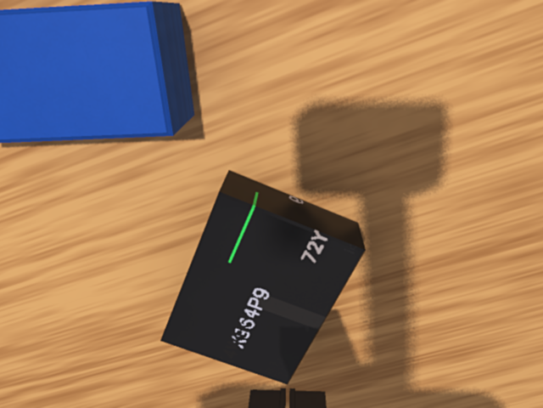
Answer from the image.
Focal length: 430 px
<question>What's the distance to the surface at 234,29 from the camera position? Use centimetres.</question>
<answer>around 13.5 cm</answer>
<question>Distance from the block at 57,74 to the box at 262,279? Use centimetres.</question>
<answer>around 8.5 cm</answer>
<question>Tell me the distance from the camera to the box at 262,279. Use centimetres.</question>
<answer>around 14.6 cm</answer>
